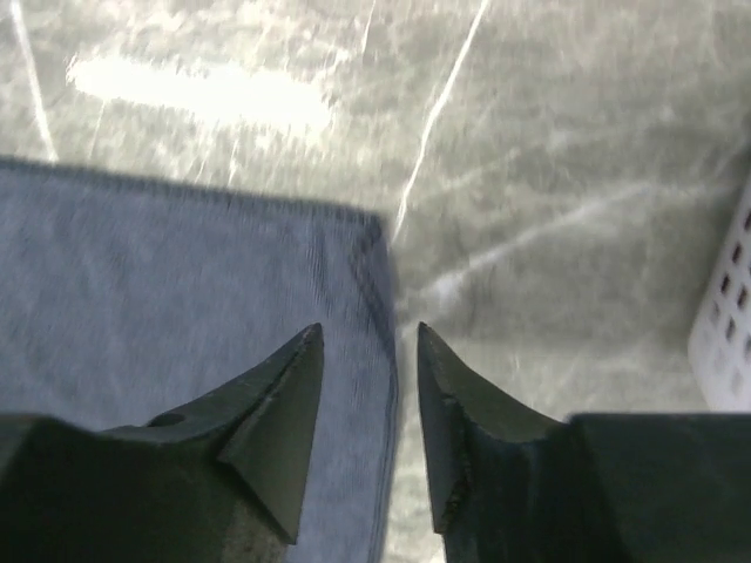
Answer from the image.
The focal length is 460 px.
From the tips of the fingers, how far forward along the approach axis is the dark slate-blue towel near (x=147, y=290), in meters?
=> Approx. 0.033 meters.
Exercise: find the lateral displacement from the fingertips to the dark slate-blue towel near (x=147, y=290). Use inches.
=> From here, 3.6 inches to the left.
